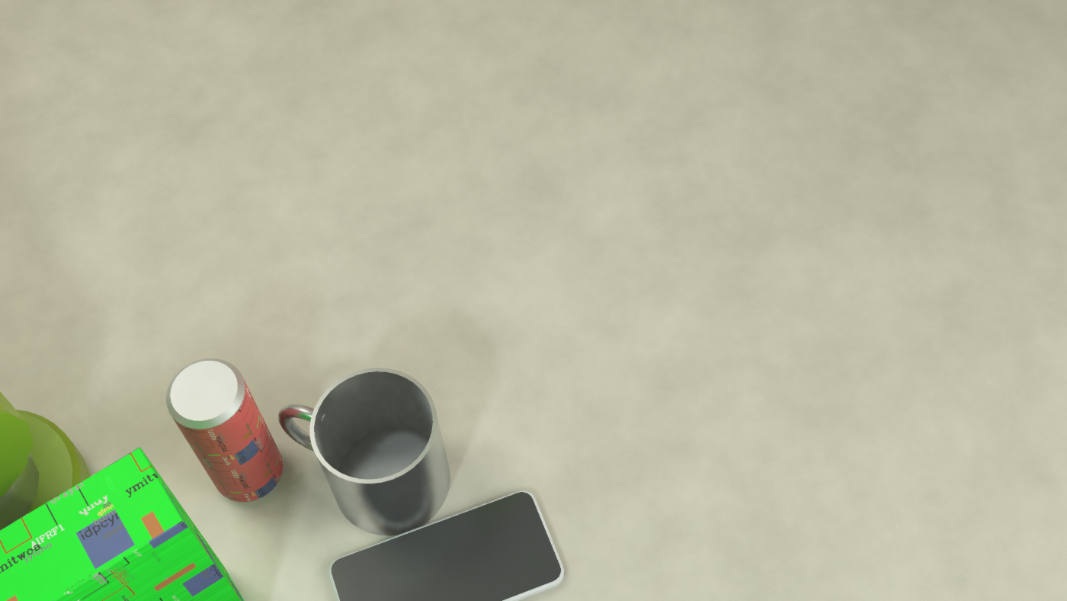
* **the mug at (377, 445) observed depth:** 1.000 m
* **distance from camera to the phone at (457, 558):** 0.946 m
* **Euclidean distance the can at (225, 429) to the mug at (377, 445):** 0.149 m
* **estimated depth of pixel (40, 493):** 0.957 m
